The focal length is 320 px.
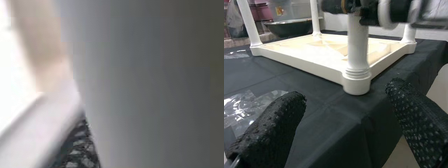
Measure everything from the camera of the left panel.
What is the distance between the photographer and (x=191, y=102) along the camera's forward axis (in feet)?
0.128

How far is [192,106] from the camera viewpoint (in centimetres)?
3.9

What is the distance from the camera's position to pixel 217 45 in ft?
0.114

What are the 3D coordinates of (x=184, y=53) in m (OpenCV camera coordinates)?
(0.009, -0.004, 0.036)

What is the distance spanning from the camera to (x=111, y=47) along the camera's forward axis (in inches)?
1.68

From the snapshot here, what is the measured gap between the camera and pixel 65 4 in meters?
0.047

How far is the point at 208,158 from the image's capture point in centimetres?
4.2

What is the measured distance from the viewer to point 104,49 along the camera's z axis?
0.144ft

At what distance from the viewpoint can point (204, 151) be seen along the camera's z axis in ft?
0.136

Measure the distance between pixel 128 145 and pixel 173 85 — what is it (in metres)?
0.014

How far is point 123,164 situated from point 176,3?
0.028 meters

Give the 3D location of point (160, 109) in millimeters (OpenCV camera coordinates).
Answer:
(7, 3, 41)

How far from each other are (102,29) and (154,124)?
0.015m

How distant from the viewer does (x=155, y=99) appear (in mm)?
41

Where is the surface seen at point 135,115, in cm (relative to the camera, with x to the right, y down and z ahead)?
(0.4, 0.4, 4.5)
